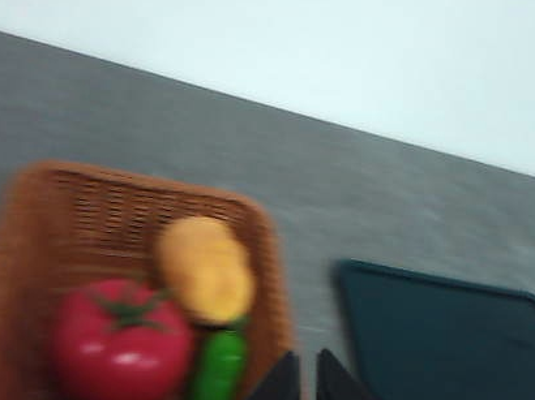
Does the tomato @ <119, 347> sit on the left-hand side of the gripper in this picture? Yes.
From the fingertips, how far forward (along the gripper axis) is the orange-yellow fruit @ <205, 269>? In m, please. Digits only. 0.280
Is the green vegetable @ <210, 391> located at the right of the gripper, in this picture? No.
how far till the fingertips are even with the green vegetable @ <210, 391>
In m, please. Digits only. 0.217
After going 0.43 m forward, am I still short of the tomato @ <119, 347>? No.
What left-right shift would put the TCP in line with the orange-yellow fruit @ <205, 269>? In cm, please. left: 7.5
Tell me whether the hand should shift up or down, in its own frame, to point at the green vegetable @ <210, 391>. down
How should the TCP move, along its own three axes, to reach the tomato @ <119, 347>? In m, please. left: 0.109, down: 0.113 and forward: 0.189
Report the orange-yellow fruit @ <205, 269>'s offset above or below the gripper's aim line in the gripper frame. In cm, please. down: 10.5
